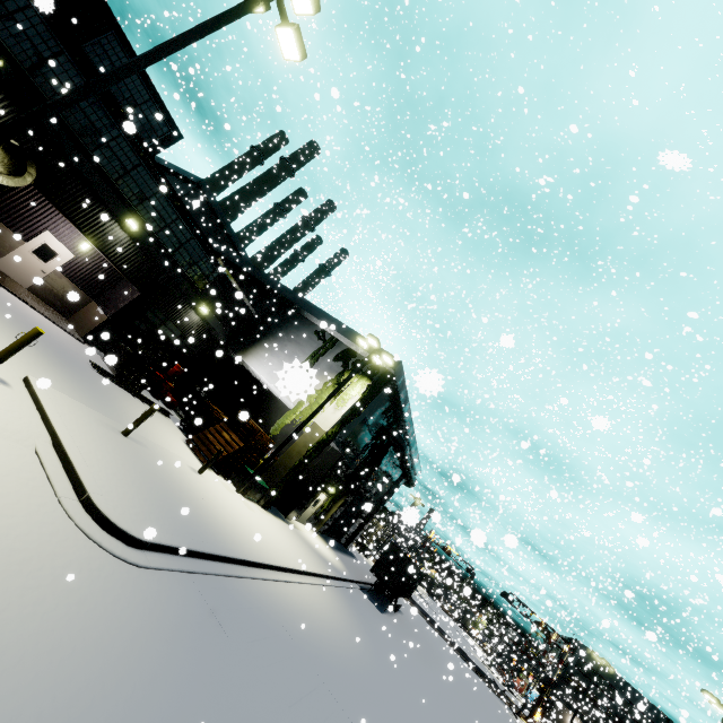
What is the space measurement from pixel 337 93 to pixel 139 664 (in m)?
9.32

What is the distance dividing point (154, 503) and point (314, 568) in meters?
10.3

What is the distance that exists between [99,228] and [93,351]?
1309 cm

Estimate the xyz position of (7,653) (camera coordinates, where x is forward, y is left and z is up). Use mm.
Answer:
(3688, 3613, -2979)

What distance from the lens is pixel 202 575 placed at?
8320 mm

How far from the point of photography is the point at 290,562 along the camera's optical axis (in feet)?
47.1

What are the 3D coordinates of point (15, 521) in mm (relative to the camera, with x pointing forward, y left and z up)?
(5176, 4957, -2289)

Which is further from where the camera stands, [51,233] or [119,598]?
[51,233]

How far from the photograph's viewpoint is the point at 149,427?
47.4 ft

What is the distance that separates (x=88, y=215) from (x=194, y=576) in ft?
49.5

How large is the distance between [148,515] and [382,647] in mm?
13694

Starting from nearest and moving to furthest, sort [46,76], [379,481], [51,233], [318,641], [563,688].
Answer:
[318,641] → [46,76] → [51,233] → [379,481] → [563,688]

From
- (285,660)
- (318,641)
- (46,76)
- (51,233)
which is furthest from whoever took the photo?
(51,233)

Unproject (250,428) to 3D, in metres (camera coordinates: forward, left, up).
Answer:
(18.78, 5.78, -3.49)

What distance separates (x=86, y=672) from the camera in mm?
4191

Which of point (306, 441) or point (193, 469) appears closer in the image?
point (193, 469)

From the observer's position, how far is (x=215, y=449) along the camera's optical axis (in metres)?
17.9

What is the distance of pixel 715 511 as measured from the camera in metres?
5.16

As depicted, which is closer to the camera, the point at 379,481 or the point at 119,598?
the point at 119,598

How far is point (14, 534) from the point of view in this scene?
4965 millimetres

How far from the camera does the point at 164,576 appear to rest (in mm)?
7043

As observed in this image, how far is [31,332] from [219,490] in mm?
8957

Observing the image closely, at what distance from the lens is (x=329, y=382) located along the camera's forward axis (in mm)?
21734
